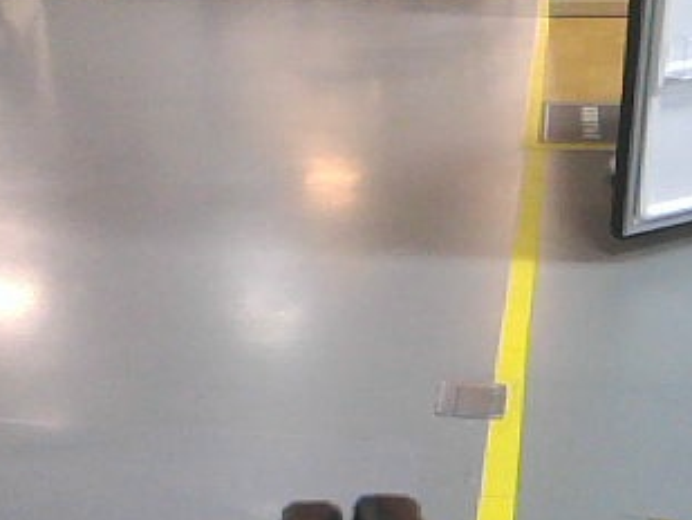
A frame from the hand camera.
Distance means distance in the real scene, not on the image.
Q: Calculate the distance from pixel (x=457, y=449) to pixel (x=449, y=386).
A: approx. 0.20 meters
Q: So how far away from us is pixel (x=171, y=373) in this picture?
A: approx. 2.02 meters
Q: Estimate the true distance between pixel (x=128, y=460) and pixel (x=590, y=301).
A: approx. 0.98 meters
